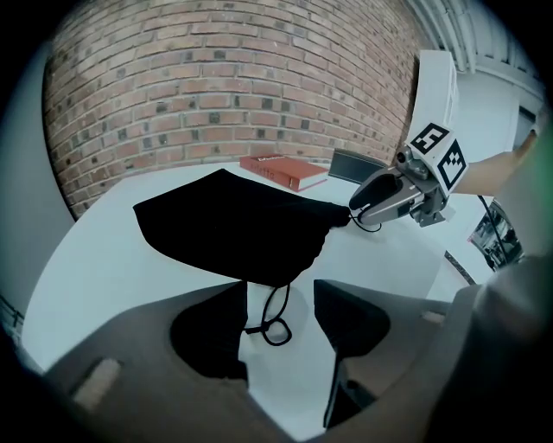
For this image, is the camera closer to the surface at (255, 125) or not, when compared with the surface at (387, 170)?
no
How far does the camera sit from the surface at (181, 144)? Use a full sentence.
The photo places the surface at (181, 144) at a depth of 36.8cm.
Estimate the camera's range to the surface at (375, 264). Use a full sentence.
The camera depth at the surface at (375, 264) is 15.5cm.
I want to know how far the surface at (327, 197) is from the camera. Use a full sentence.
The distance between the lens and the surface at (327, 197) is 30.2cm.
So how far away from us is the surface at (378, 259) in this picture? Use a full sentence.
Relative to the camera, the surface at (378, 259) sits at a depth of 16.2cm.
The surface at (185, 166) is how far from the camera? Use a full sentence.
The z-distance from the camera to the surface at (185, 166) is 41.8cm.
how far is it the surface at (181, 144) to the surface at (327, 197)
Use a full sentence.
Between the surface at (181, 144) and the surface at (327, 197), the distance is 52.2cm.
